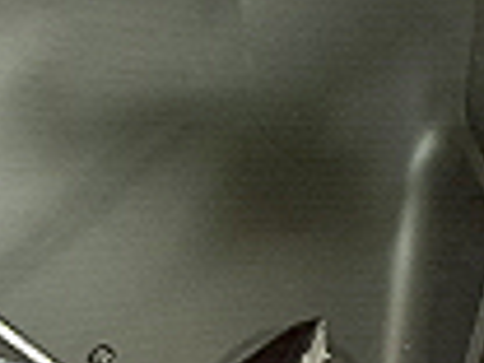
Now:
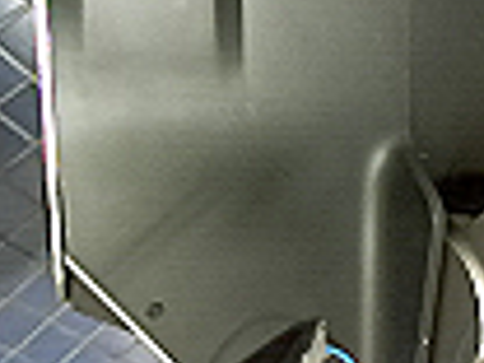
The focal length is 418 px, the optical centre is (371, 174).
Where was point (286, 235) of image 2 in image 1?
[292, 250]
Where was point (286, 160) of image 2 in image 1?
[295, 145]
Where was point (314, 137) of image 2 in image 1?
[336, 112]
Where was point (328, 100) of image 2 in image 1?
[358, 57]
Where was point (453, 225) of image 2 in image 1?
out of view
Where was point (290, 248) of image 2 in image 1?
[298, 269]
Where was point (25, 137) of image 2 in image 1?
out of view
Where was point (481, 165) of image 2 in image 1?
out of view
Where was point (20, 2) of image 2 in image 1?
out of view
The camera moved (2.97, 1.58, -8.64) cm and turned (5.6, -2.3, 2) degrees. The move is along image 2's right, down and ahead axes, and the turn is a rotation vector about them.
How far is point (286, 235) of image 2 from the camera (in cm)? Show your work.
Match in image 1: (292, 250)
Lens distortion: small
Corrected for the turn = (292, 250) rotated by (-5.6, 2.3, -2) degrees = (311, 295)
Shift in y = 295 - 235 = 60 px
Pixels from centre = 295 - 174 = 121 px
Depth = (focal length · move down - pixels from centre · move ahead) / shift = (418 · 1.58 - 121 · (-8.64)) / 60 = (660.44 - (-1045.44)) / 60 = 1705.88 / 60 = 28.4 cm
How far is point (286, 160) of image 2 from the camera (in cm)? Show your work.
Match in image 1: (295, 145)
Lens distortion: small
Corrected for the turn = (295, 145) rotated by (-5.6, 2.3, -2) degrees = (312, 188)
Shift in y = 188 - 160 = 28 px
Pixels from centre = 188 - 174 = 14 px
Depth = (focal length · move down - pixels from centre · move ahead) / shift = (418 · 1.58 - 14 · (-8.64)) / 28 = (660.44 - (-120.96)) / 28 = 781.4 / 28 = 27.9 cm
